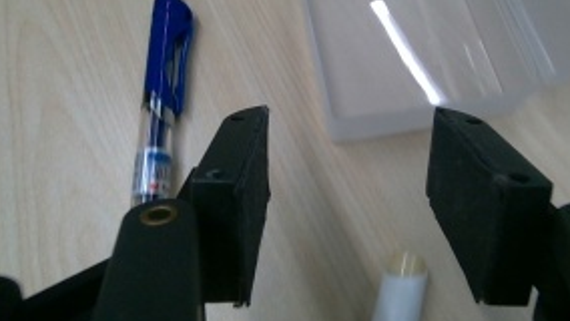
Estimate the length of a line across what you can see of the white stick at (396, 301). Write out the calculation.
True size: about 1.2 cm
Edges: (378, 298), (422, 307)
Size in pixels = sqrt((422 - 378)^2 + (307 - 298)^2) = 45 px
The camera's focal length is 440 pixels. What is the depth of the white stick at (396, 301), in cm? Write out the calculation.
Distance = focal length * true size / size in pixels = 440 * 1.2 / 45 = 11.7 cm
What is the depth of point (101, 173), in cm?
15.2
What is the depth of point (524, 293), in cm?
7.3
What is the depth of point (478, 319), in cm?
13.0
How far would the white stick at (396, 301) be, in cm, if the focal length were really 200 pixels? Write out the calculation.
Distance = focal length * true size / size in pixels = 200 * 1.2 / 45 = 5.3 cm
